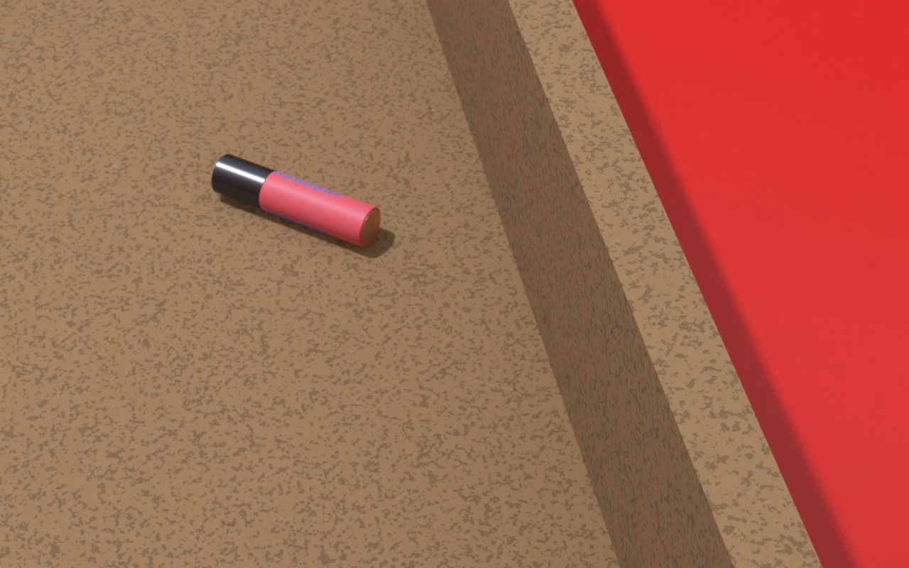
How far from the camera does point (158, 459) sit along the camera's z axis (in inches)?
14.96

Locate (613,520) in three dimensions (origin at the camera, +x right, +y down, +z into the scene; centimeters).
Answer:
(3.3, 4.9, 35.7)

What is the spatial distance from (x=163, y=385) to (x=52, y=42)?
0.136m

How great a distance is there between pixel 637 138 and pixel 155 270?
132 millimetres

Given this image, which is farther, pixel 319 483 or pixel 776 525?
pixel 319 483

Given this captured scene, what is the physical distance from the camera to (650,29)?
48.9cm

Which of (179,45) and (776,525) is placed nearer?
(776,525)

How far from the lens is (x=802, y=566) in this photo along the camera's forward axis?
0.272 m

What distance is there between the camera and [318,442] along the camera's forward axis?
38.3 cm

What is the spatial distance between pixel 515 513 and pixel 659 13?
0.185 meters

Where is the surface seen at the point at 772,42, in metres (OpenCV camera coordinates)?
(0.090, -0.068, 0.484)

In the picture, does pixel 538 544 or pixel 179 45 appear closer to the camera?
pixel 538 544

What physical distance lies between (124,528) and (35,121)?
0.141m

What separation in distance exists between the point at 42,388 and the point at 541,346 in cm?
11.6

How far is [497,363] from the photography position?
39.8 centimetres

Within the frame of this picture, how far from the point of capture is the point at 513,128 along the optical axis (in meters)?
0.394

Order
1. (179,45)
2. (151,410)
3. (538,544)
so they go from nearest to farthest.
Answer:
1. (538,544)
2. (151,410)
3. (179,45)

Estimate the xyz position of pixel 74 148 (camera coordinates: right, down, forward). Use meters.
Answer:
(-0.100, -0.036, 0.453)

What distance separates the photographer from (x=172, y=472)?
1.238ft

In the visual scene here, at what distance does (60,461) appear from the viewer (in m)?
0.380

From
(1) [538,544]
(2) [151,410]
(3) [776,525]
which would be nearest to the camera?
(3) [776,525]

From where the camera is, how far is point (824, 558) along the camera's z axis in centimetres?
36.2

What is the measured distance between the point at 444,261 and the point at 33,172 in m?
0.113
